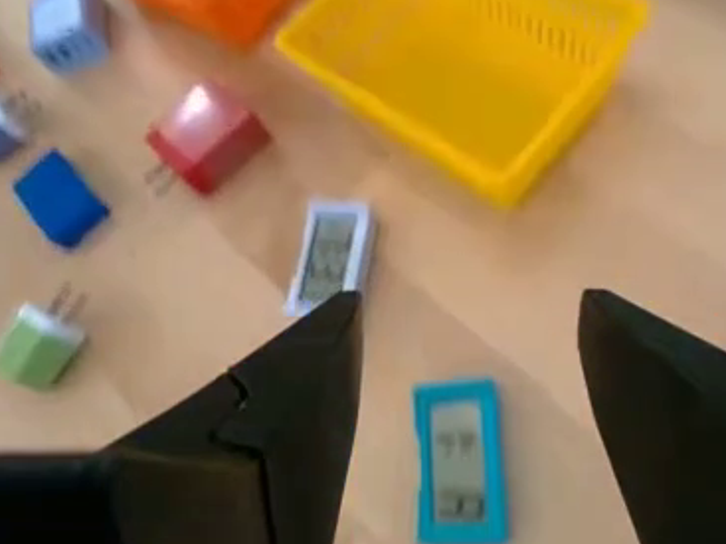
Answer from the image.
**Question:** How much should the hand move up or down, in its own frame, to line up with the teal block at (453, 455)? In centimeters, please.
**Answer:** Down by 13.2 centimeters.

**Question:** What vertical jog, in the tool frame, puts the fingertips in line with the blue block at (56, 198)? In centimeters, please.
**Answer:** Down by 7.0 centimeters.

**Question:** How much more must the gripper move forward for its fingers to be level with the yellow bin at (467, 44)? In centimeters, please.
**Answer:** 28.4 centimeters.

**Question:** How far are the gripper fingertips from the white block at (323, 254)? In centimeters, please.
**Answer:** 21.6 centimeters.

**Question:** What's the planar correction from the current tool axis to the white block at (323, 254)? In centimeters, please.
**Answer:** Left by 5.8 centimeters, then down by 7.6 centimeters.

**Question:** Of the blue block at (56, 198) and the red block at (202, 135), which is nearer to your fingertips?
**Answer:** The red block.

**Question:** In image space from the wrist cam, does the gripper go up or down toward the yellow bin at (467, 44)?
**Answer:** Up.

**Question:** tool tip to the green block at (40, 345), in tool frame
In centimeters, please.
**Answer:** Left by 20.1 centimeters, then down by 12.0 centimeters, then forward by 17.9 centimeters.

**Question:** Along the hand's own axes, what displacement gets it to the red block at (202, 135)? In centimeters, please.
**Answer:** Left by 13.1 centimeters, then down by 3.1 centimeters, then forward by 25.1 centimeters.

